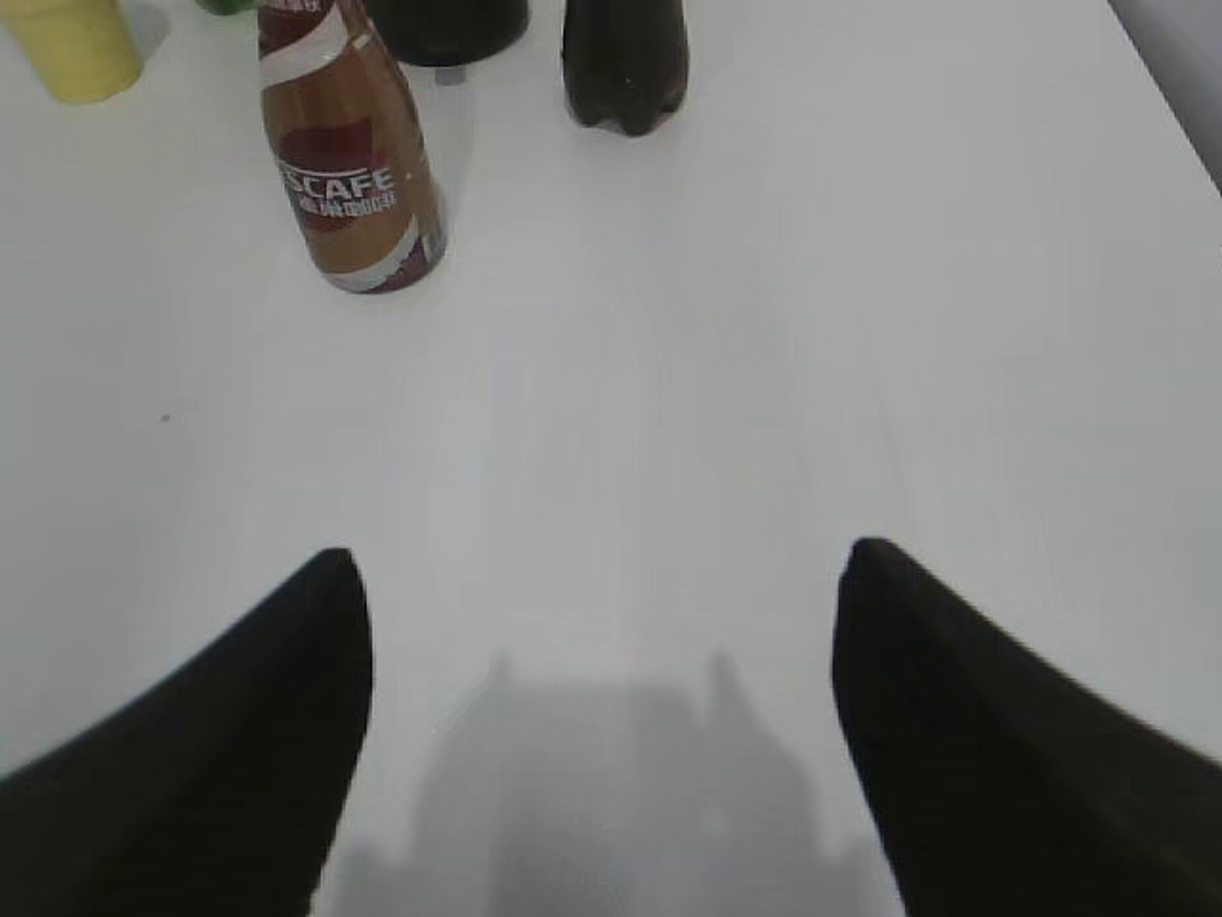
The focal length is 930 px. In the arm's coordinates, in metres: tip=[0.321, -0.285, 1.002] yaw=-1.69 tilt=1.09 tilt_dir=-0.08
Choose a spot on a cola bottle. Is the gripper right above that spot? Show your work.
Cola bottle: pixel (430, 33)
Going straight down, the gripper lands at: (647, 883)
Offset right in the picture ~ -0.087 m
Offset up in the picture ~ 0.372 m
Picture right, in the arm's axes = (cos(yaw), sin(yaw)) = (cos(-1.69), sin(-1.69)) = (-0.119, -0.993)
Picture up, in the arm's axes = (-sin(yaw), cos(yaw)) = (0.993, -0.119)
Move = offset right * picture right + offset up * picture up = -0.087 * (-0.119, -0.993) + 0.372 * (0.993, -0.119) = (0.380, 0.042) m
New position = tip + move = (0.321, -0.285) + (0.380, 0.042) = (0.701, -0.243) m
Distance to move = sqrt(0.380**2 + 0.042**2) = 0.382 m
Lined up (within 0.02 m)? 0.382 >= 0.02, so no
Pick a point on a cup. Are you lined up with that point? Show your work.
Cup: pixel (83, 56)
Going straight down, the gripper lands at: (647, 883)
Offset right in the picture ~ -0.246 m
Offset up in the picture ~ 0.354 m
Picture right, in the arm's axes = (cos(yaw), sin(yaw)) = (cos(-1.69), sin(-1.69)) = (-0.119, -0.993)
Picture up, in the arm's axes = (-sin(yaw), cos(yaw)) = (0.993, -0.119)
Move = offset right * picture right + offset up * picture up = -0.246 * (-0.119, -0.993) + 0.354 * (0.993, -0.119) = (0.381, 0.202) m
New position = tip + move = (0.321, -0.285) + (0.381, 0.202) = (0.702, -0.083) m
Distance to move = sqrt(0.381**2 + 0.202**2) = 0.431 m
Lined up (within 0.02 m)? 0.431 >= 0.02, so no
